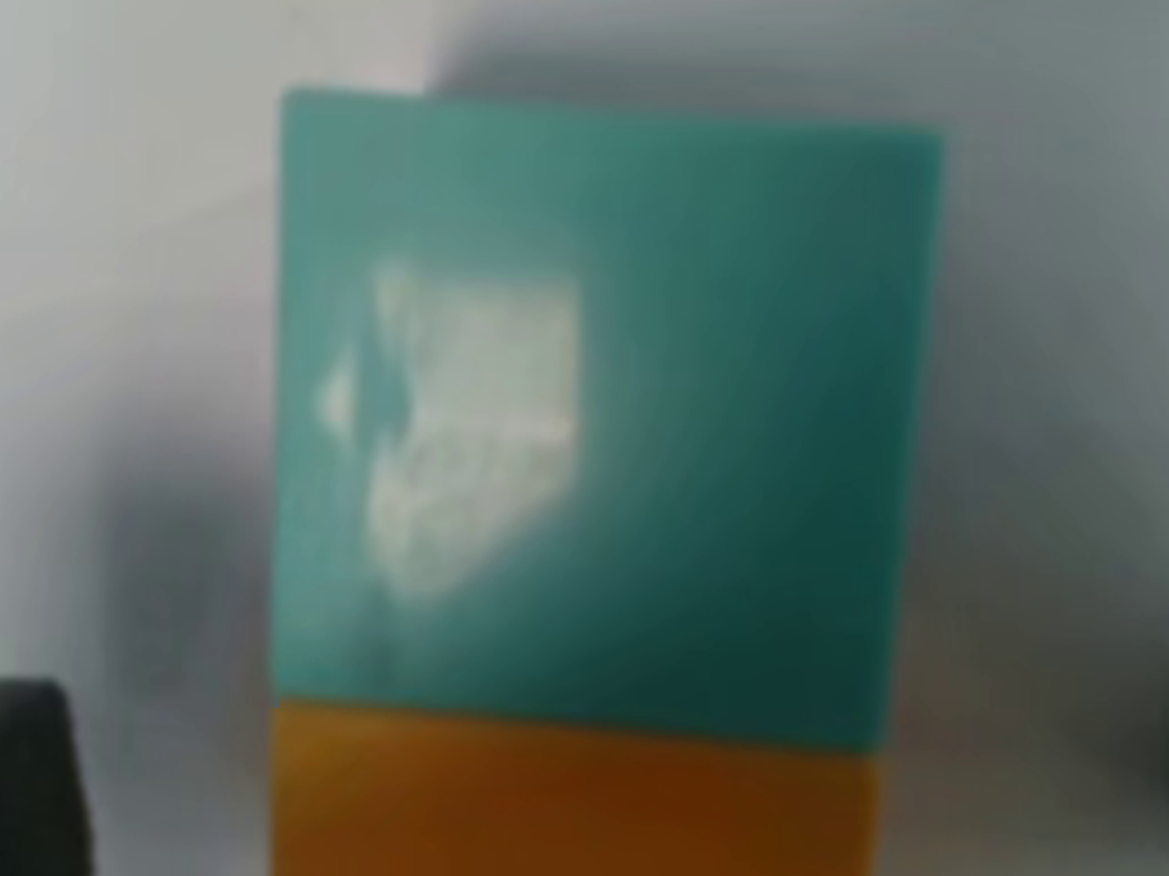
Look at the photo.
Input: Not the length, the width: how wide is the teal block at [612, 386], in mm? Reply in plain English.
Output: The span of the teal block at [612, 386] from edge to edge is 43mm.
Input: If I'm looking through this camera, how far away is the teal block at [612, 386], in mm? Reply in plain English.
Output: The camera's distance to the teal block at [612, 386] comes out to 93mm.
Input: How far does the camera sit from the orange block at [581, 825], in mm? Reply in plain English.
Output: Seen from the camera, the orange block at [581, 825] lies at a depth of 98mm.
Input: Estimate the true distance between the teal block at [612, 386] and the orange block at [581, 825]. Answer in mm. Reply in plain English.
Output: A string stretched from the teal block at [612, 386] to the orange block at [581, 825] would measure 32mm.
